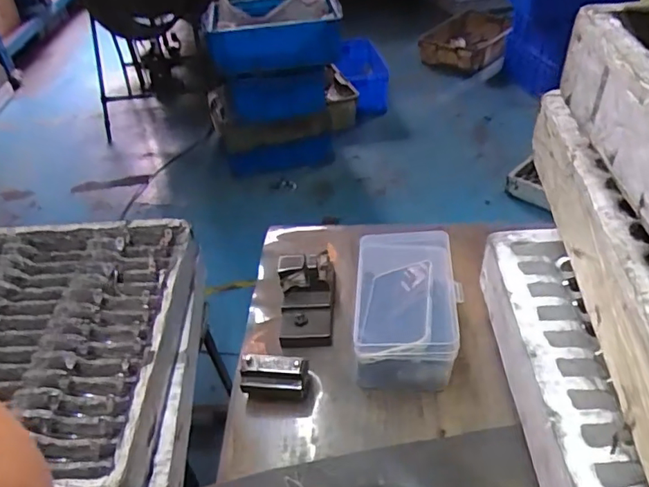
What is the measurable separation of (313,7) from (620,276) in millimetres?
1886

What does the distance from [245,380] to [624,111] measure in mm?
433

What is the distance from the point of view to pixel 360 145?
2.654 m

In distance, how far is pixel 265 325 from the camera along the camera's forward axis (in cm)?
68.0

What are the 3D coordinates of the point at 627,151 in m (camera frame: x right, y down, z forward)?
(0.216, -0.066, 0.382)

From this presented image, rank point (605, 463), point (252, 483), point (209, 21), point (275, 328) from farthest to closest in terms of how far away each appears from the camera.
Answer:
point (209, 21) → point (275, 328) → point (252, 483) → point (605, 463)

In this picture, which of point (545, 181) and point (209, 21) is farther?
point (209, 21)

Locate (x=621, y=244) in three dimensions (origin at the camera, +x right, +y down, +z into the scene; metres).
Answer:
(0.237, 0.001, 0.427)

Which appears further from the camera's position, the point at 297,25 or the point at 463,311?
the point at 297,25

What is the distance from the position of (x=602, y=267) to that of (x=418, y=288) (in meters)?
0.276

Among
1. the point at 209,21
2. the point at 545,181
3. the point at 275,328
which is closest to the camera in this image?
the point at 545,181

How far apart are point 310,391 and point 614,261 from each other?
34.4 centimetres

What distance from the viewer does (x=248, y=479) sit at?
1.769ft

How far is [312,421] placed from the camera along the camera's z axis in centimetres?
57.9

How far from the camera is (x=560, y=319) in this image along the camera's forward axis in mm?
553

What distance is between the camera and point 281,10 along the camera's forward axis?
2085mm

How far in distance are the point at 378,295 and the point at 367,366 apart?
11.5cm

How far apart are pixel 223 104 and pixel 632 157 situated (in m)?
1.963

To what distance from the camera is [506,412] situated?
0.574 metres

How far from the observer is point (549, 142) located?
0.604 m

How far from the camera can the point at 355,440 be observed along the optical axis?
0.565 metres

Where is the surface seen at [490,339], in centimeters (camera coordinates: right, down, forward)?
(20.0, 11.5, 64.4)

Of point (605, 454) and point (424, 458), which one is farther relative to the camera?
point (424, 458)
